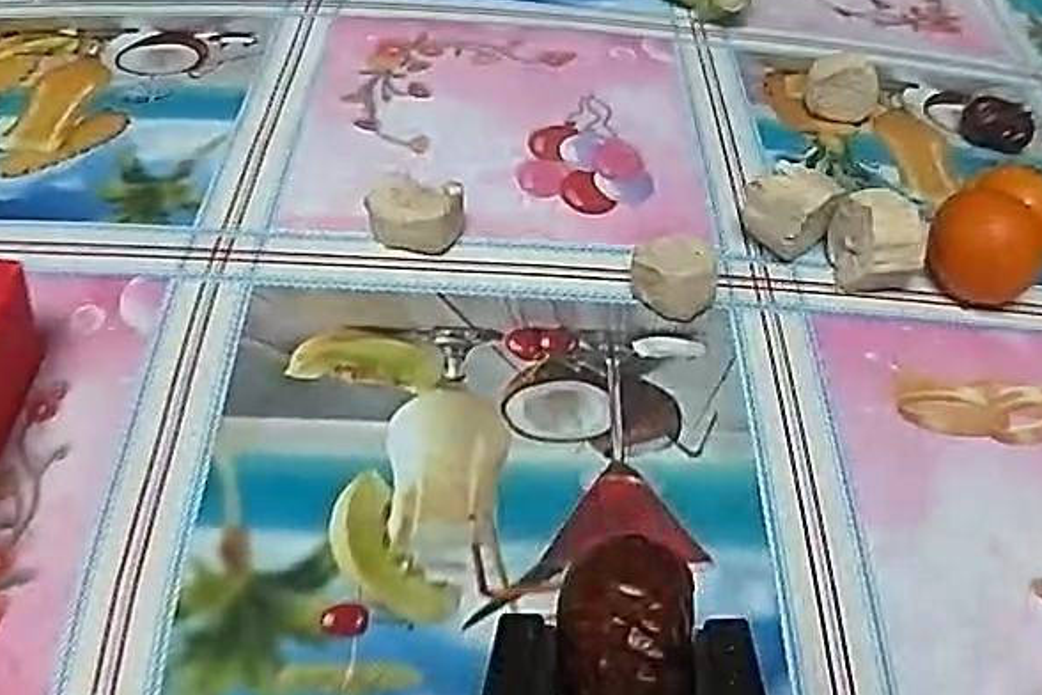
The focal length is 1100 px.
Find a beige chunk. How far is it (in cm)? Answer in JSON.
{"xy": [876, 227], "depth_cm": 27.2}
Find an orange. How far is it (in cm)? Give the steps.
Location: (993, 243)
Edge pixels: (953, 298), (1016, 197)
Size in pixels = √((1016 - 953)² + (298 - 197)²) = 119 px
Actual size ≈ 3.2 cm
Distance = focal length · actual size / size in pixels = 1100 · 3.2 / 119 = 29.6 cm
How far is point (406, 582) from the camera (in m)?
0.206
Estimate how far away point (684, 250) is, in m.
0.268
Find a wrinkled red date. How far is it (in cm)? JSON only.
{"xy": [629, 594], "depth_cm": 11.7}
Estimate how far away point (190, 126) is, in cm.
30.4
